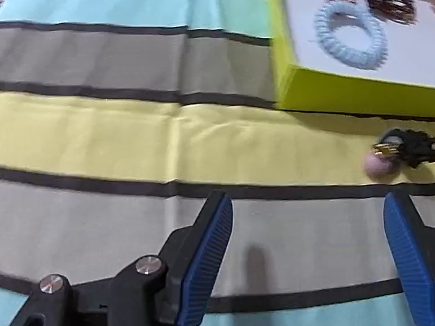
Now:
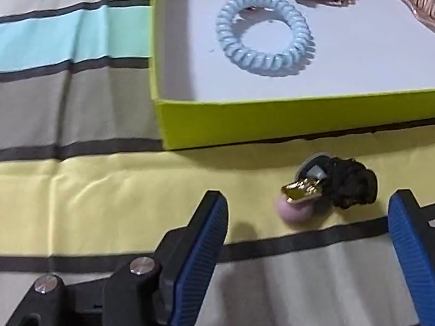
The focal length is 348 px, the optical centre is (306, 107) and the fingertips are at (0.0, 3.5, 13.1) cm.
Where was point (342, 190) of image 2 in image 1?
[417, 150]
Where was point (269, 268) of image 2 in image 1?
[355, 207]
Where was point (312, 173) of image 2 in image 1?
[390, 140]
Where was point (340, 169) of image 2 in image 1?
[414, 137]
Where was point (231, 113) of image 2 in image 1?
[343, 85]
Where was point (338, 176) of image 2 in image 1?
[412, 142]
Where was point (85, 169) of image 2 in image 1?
[207, 115]
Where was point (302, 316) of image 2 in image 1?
[378, 247]
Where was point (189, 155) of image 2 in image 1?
[297, 116]
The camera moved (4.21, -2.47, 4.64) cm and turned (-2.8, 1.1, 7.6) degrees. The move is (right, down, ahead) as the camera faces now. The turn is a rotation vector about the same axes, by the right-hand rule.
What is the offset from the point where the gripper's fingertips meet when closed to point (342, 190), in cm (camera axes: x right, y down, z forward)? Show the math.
Match in image 1: (417, 150)
Lens distortion: small
With the camera's turn undone = (417, 150) rotated by (2.8, -1.1, -7.6) degrees = (413, 118)
Shift in y = 118 − 190 = -72 px
Pixels from centre = 118 − 107 = 11 px
Depth = (focal length × move down − pixels from centre × move ahead) ÷ shift = (348 × (-2.47) − 11 × 4.64) ÷ (-72) = (-859.56 − 51.04) ÷ (-72) = -910.6 ÷ (-72) = 12.6 cm
Right of the camera = (x − centre x) × depth ÷ focal length = (342 − 306) × 12.6 ÷ 348 = 1.3 cm
Down from the camera = (y − centre y) × depth ÷ focal length = (190 − 107) × 12.6 ÷ 348 = 3.0 cm
Offset = (right, down, depth) − fingertips = (1.3, 3.0, 12.6) − (0.0, 3.5, 13.1) = (1.3, -0.5, -0.5) cm
Between the fingers? yes
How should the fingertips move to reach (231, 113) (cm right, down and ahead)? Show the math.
Match in image 1: (343, 85)
Lens distortion: small
With the camera's turn undone = (343, 85) rotated by (2.8, -1.1, -7.6) degrees = (332, 64)
Shift in x = 332 − 231 = 101 px
Pixels from centre = 332 − 306 = 26 px
Depth = (focal length × move right − pixels from centre × move ahead) ÷ shift = (348 × 4.21 − 26 × 4.64) ÷ 101 = (1465.08 − 120.64) ÷ 101 = 1344.44 ÷ 101 = 13.3 cm
Right of the camera = (x − centre x) × depth ÷ focal length = (231 − 306) × 13.3 ÷ 348 = -2.9 cm
Down from the camera = (y − centre y) × depth ÷ focal length = (113 − 107) × 13.3 ÷ 348 = 0.2 cm
Offset = (right, down, depth) − fingertips = (-2.9, 0.2, 13.3) − (0.0, 3.5, 13.1) = (-2.9, -3.3, 0.2) cm
Between the fingers? no
